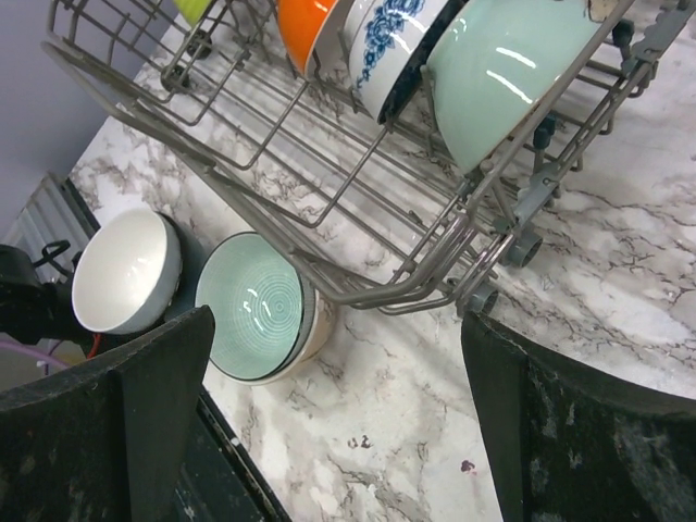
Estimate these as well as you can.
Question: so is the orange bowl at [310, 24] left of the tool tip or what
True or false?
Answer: True

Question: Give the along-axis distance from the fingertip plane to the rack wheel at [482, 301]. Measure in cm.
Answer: 8.6 cm

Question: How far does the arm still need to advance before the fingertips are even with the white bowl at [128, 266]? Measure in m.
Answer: 0.194 m

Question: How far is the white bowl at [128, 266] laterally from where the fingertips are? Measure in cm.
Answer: Left 21.8 cm

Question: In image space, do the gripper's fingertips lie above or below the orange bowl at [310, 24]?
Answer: Below

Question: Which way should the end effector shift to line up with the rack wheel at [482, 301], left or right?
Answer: Right

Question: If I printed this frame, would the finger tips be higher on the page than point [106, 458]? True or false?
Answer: True

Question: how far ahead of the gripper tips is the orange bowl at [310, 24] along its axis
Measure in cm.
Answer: 24.7 cm

